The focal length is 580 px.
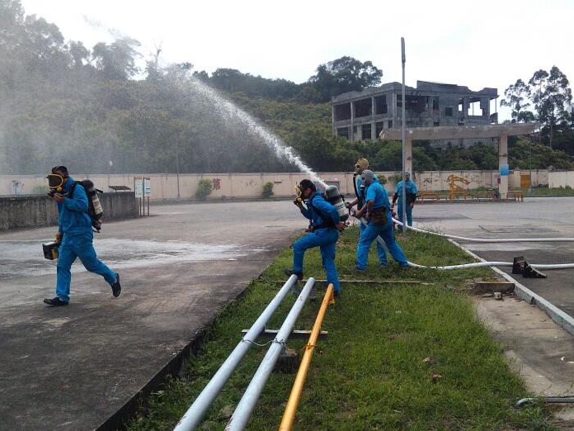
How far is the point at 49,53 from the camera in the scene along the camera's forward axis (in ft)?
208

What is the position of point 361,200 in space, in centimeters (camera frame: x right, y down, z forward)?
(130, -27, 1028)

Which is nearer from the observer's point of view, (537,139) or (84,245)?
(84,245)

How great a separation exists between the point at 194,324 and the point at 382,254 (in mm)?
4583

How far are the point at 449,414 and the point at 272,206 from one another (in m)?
32.7

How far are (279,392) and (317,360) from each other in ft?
2.48

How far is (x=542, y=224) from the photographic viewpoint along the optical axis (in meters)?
18.0

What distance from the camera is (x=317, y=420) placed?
3.86 meters

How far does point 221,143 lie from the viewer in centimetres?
6320

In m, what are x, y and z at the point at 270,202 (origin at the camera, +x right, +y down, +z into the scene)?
(-1.27, -1.00, 45.12)

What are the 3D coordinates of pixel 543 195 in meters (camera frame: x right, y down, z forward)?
(18.92, -1.50, 43.88)

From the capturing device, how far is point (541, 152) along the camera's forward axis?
67629mm

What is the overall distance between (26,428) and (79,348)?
170 centimetres

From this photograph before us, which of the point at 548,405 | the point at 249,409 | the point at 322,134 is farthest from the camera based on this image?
the point at 322,134

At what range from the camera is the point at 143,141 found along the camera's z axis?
60758 mm

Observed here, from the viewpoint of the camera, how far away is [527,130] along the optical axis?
3317cm

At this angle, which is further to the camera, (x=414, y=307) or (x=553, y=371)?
(x=414, y=307)

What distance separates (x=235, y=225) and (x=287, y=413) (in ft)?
58.3

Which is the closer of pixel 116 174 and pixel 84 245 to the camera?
pixel 84 245

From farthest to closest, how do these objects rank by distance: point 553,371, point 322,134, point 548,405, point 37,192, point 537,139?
point 537,139 → point 322,134 → point 37,192 → point 553,371 → point 548,405

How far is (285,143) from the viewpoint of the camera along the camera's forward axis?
6225cm

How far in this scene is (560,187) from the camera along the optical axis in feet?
185

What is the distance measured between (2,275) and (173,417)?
23.6 ft
